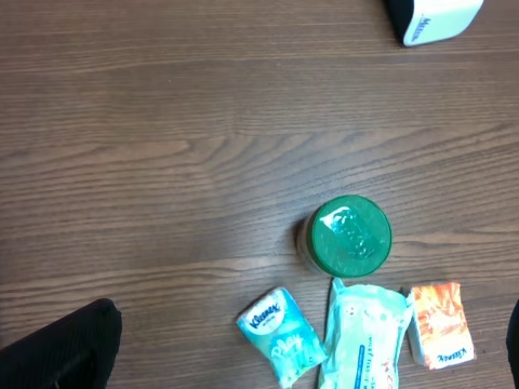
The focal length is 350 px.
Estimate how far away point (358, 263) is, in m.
0.27
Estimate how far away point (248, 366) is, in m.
0.32
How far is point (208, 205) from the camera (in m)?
0.34
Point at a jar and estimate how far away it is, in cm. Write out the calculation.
Location: (344, 236)
Edge pixels: (344, 196), (344, 277)
Size in the image = 277 - 196 = 81 px
True size ≈ 6.2 cm
Depth = focal length × true size / size in the image = 350 × 6.2 / 81 = 26.8 cm
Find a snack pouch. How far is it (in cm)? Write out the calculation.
Location: (371, 311)
Edge pixels: (327, 333), (401, 343)
Size in the image = √((401 - 327)² + (343 - 333)²) = 75 px
True size ≈ 6.7 cm
Depth = focal length × true size / size in the image = 350 × 6.7 / 75 = 31.3 cm
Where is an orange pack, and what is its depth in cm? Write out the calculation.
Location: (440, 340)
Edge pixels: (427, 285), (446, 365)
Size in the image = √((446 - 427)² + (365 - 285)²) = 82 px
True size ≈ 7.3 cm
Depth = focal length × true size / size in the image = 350 × 7.3 / 82 = 31.2 cm
